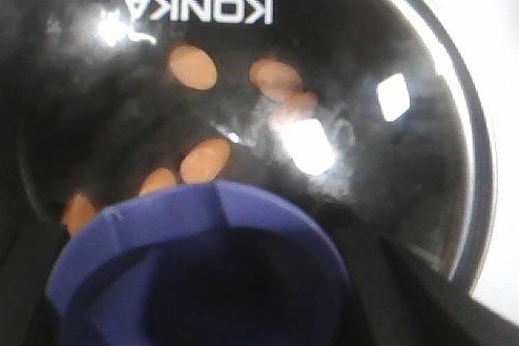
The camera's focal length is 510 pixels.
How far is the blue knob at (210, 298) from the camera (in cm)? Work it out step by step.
Real size ≈ 5.2 cm
Endpoints: (48, 298), (348, 298)
Apparent size = 348 − 48 = 300 px
Distance from the camera = focal length × real size ÷ apparent size = 510 × 5.2 ÷ 300 = 8.8 cm
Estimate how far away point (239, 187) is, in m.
0.086
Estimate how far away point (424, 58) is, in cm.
17.4
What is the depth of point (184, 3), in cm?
19.2
